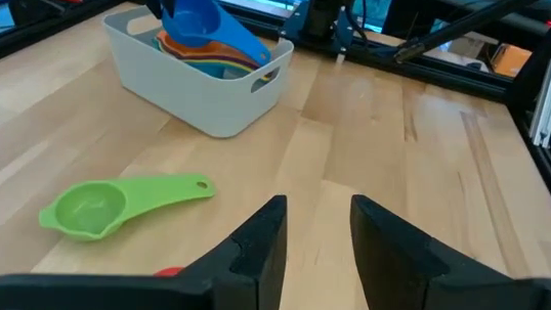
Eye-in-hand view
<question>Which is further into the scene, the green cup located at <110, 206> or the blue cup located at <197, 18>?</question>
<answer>The blue cup.</answer>
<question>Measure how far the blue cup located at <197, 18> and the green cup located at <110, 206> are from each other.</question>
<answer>9 inches.</answer>
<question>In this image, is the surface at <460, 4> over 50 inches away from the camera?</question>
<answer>No.</answer>
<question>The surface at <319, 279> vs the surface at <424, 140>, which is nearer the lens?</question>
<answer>The surface at <319, 279>.</answer>
